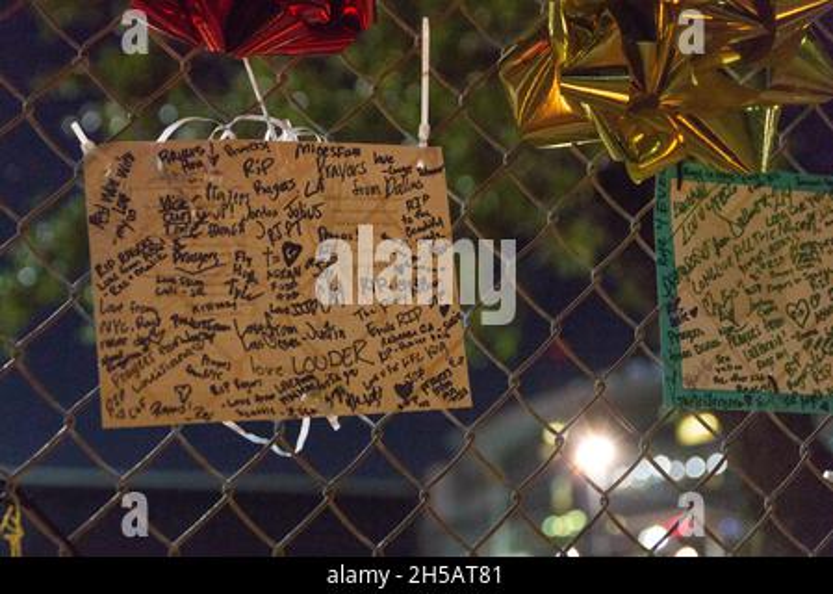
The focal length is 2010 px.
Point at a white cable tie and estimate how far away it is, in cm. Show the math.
Pixel: (425, 86)
Endpoints: (423, 147), (427, 17)
Size in pixels = √((427 − 423)² + (147 − 17)²) = 130 px
True size ≈ 10.0 cm
Distance = focal length × true size ÷ size in pixels = 2010 × 10.0 ÷ 130 = 154.6 cm
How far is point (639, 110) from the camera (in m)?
1.616
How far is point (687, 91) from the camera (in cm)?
162.2
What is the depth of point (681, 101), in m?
1.623
